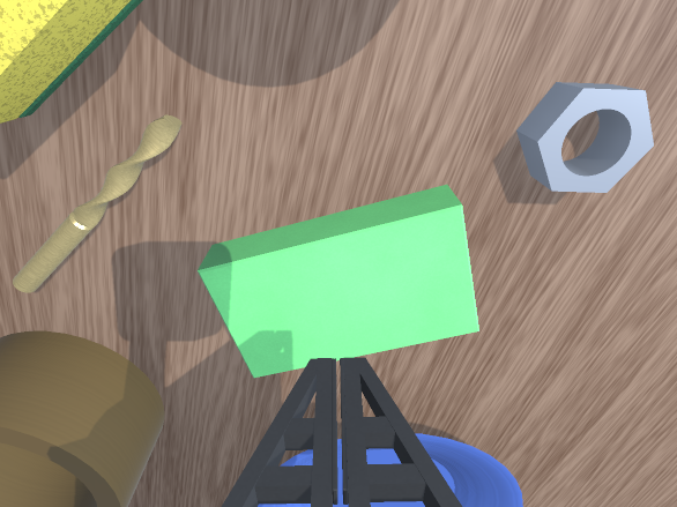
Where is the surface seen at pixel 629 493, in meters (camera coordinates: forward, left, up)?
(0.247, -0.179, -0.148)

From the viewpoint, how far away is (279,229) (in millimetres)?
155

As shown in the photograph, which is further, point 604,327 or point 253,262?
point 604,327

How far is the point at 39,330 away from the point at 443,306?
0.180m

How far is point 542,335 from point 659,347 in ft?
0.188

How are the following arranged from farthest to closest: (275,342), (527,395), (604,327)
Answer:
(527,395) > (604,327) > (275,342)

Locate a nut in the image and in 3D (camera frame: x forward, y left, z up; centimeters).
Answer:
(608, 146), at (13.4, -9.1, 3.6)

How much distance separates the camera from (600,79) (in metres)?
0.131

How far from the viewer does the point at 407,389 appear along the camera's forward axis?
20.2 cm

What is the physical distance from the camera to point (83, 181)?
14.7 cm

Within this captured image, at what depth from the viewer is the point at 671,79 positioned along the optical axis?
13.1 centimetres

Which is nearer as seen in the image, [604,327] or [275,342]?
[275,342]

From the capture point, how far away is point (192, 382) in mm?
199

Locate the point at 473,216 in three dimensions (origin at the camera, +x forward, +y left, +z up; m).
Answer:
(0.155, -0.053, 0.014)

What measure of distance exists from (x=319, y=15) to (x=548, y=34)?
0.072 meters

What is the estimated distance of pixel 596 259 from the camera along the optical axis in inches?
6.49

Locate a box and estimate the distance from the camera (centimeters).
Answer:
(346, 282), 14.4 centimeters

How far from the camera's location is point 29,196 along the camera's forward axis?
15.0 cm
